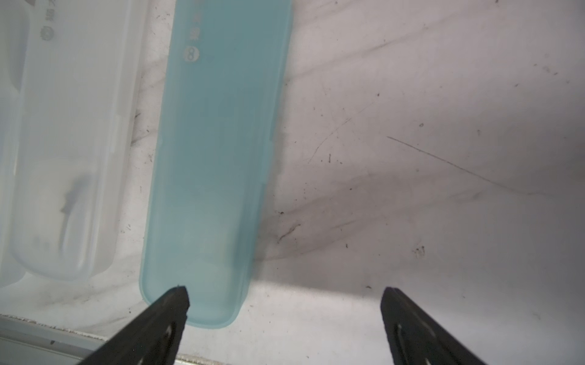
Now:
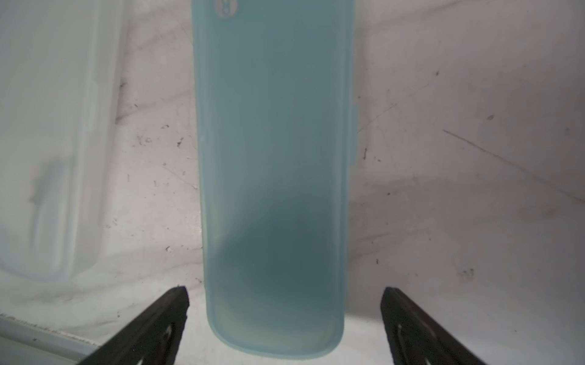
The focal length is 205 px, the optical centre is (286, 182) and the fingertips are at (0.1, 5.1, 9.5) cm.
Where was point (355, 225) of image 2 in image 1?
[326, 216]
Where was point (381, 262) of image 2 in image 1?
[350, 246]
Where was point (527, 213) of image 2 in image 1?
[460, 198]
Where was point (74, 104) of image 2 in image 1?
[98, 132]
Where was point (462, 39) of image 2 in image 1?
[394, 69]
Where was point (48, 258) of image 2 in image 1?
[73, 260]
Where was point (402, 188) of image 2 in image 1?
[360, 184]
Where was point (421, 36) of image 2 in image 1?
[364, 68]
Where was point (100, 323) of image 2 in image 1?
[113, 320]
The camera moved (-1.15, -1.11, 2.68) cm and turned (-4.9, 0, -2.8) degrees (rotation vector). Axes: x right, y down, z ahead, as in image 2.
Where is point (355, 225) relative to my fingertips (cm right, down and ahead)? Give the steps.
In image 1: (326, 216)
Lens distortion: small
Without the rotation = (326, 216) rotated by (4.9, 0, 2.8) degrees = (324, 200)
Shift in x = 324 − 355 = -31 px
Pixels from centre = 324 − 286 = 38 px
Depth = (focal length × move right − pixels from centre × move ahead) ÷ shift = (205 × (-1.15) − 38 × 2.68) ÷ (-31) = (-235.75 − 101.84) ÷ (-31) = -337.59 ÷ (-31) = 10.9 cm
Right of the camera ≈ 3.7 cm
Down from the camera ≈ 2.1 cm
Offset = (right, down, depth) − fingertips = (3.7, 2.1, 10.9) − (0.1, 5.1, 9.5) = (3.6, -3.0, 1.4) cm
Would closing now pinch that exact spot? no
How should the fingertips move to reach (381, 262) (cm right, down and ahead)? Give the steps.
In image 1: (350, 246)
Lens distortion: small
Without the rotation = (350, 246) rotated by (4.9, 0, 2.8) degrees = (346, 230)
Shift in x = 346 − 381 = -35 px
Pixels from centre = 346 − 286 = 60 px
Depth = (focal length × move right − pixels from centre × move ahead) ÷ shift = (205 × (-1.15) − 60 × 2.68) ÷ (-35) = (-235.75 − 160.8) ÷ (-35) = -396.55 ÷ (-35) = 11.3 cm
Right of the camera ≈ 5.2 cm
Down from the camera ≈ 4.1 cm
Offset = (right, down, depth) − fingertips = (5.2, 4.1, 11.3) − (0.1, 5.1, 9.5) = (5.1, -1.0, 1.8) cm
Would closing now pinch that exact spot? no
